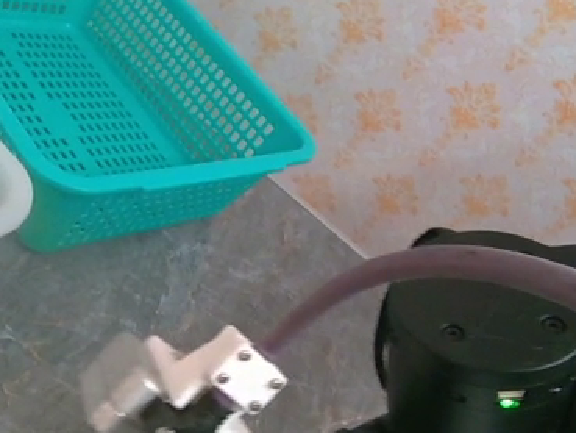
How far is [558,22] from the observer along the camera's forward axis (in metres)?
0.58

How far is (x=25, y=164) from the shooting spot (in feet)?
1.07

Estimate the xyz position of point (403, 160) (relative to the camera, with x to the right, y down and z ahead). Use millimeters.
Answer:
(121, -59, 680)

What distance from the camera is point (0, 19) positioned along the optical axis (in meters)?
0.58

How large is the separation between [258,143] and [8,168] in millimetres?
261

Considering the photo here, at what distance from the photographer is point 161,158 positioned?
572mm

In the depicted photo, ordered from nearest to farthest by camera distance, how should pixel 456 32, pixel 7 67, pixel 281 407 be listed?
pixel 281 407
pixel 7 67
pixel 456 32

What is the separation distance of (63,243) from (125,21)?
0.975ft

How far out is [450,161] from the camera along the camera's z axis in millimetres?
661

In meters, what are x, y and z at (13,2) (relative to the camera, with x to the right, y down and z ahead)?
(-0.269, -0.210, 0.586)

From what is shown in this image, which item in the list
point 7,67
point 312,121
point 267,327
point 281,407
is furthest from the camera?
point 312,121

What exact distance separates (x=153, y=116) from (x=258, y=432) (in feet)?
1.08

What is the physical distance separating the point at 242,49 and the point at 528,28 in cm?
29.3

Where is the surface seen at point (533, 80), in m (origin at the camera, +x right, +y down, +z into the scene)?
(0.225, -0.124, 0.605)

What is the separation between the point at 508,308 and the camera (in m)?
0.18

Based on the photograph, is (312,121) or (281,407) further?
(312,121)

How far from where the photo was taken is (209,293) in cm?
48.5

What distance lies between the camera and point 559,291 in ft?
0.44

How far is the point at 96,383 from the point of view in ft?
0.63

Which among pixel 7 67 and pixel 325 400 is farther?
pixel 7 67

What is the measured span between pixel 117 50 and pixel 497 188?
1.348ft

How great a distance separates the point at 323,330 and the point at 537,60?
1.041 feet

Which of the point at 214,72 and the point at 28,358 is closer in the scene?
the point at 28,358
